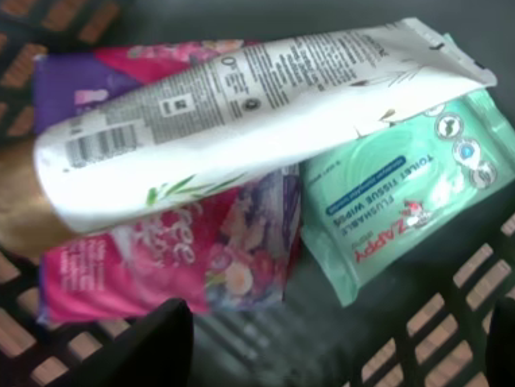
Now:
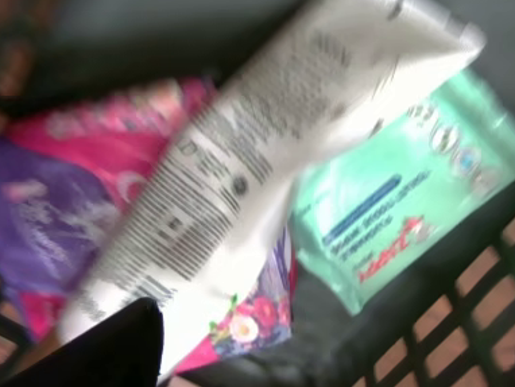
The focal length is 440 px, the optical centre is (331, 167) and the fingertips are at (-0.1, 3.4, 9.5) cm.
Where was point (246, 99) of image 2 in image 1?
[293, 51]
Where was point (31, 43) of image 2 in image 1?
[123, 0]
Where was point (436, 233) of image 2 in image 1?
[434, 222]
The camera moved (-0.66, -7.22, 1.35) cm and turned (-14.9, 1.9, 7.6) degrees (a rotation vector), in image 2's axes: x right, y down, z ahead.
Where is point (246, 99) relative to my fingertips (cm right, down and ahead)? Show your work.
In image 1: (293, 51)
Lens distortion: small
Without the rotation = (293, 51) rotated by (14.9, -1.9, -7.6) degrees = (248, -76)
Parallax in y = -76 − 99 = -175 px
Pixels from centre = -76 − 167 = -243 px
Depth = (focal length × move down − pixels from centre × move ahead) ÷ parallax = (440 × (-7.22) − (-243) × 1.35) ÷ (-175) = (-3176.8 − (-328.05)) ÷ (-175) = -2848.75 ÷ (-175) = 16.3 cm
Right of the camera = (x − centre x) × depth ÷ focal length = (246 − 331) × 16.3 ÷ 440 = -3.1 cm
Down from the camera = (y − centre y) × depth ÷ focal length = (99 − 167) × 16.3 ÷ 440 = -2.5 cm
From the fingertips = (right, down, depth) − fingertips = (-3.1, -2.5, 16.3) − (-0.1, 3.4, 9.5) = (-3.0, -5.9, 6.8) cm
Between the fingers? no
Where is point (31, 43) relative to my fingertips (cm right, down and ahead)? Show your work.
In image 1: (123, 0)
Lens distortion: small
Without the rotation = (123, 0) rotated by (14.9, -1.9, -7.6) degrees = (41, -116)
Parallax in y = -116 − 43 = -159 px
Pixels from centre = -116 − 167 = -283 px
Depth = (focal length × move down − pixels from centre × move ahead) ÷ parallax = (440 × (-7.22) − (-283) × 1.35) ÷ (-159) = (-3176.8 − (-382.05)) ÷ (-159) = -2794.75 ÷ (-159) = 17.6 cm
Right of the camera ≈ -12.2 cm
Down from the camera ≈ -5.0 cm
From the fingertips = (right, down, depth) − fingertips = (-12.2, -5.0, 17.6) − (-0.1, 3.4, 9.5) = (-12.1, -8.4, 8.1) cm
Between the fingers? no
